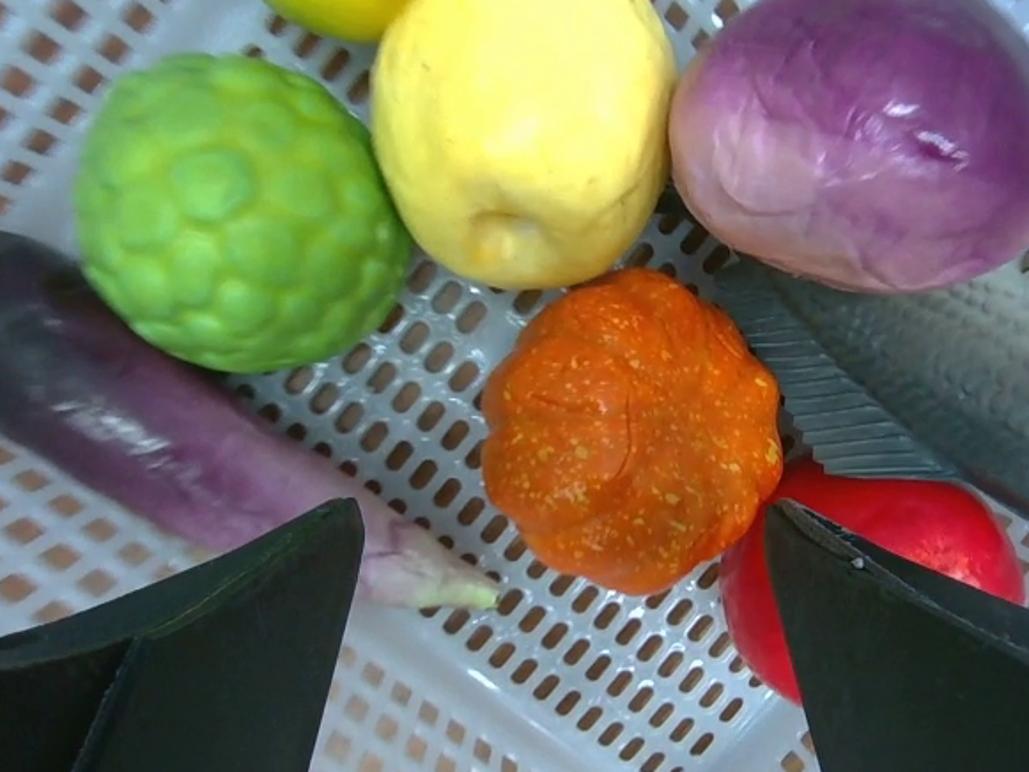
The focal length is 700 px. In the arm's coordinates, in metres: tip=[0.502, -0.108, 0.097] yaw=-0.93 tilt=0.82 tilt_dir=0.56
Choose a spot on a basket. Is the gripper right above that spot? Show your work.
Basket: at (514, 756)
Going straight down, the gripper lands at: (557, 511)
Gap right in the picture ≈ -0.009 m
Gap up in the picture ≈ -0.087 m
Picture right, in the arm's axes = (cos(yaw), sin(yaw)) = (cos(-0.93), sin(-0.93)) = (0.598, -0.802)
Picture up, in the arm's axes = (-sin(yaw), cos(yaw)) = (0.802, 0.598)
Move = gap right × picture right + gap up × picture up = -0.009 × (0.598, -0.802) + (-0.087) × (0.802, 0.598) = (-0.075, -0.045) m
Target = tip + move = (0.502, -0.108) + (-0.075, -0.045) = (0.427, -0.153) m
Length of the move = √((-0.075)² + (-0.045)²) = 0.087 m
Lined up (within 0.02 m)? 0.087 ≥ 0.02, so no
